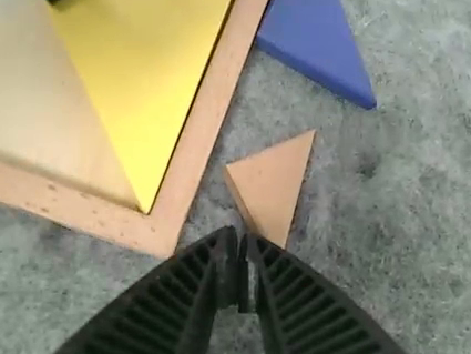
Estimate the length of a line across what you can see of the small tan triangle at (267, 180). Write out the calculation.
Real size ≈ 2.5 cm
Opposite edges: (225, 169), (300, 189)
Size in pixels = √((300 − 225)² + (189 − 169)²) = 78 px
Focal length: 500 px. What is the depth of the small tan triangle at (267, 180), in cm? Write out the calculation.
Distance = focal length × real size / size in pixels = 500 × 2.5 / 78 = 16.0 cm
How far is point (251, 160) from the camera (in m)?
0.15
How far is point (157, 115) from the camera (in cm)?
14.8
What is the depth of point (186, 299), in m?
0.11
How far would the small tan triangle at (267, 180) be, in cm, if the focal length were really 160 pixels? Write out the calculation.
Distance = focal length × real size / size in pixels = 160 × 2.5 / 78 = 5.1 cm
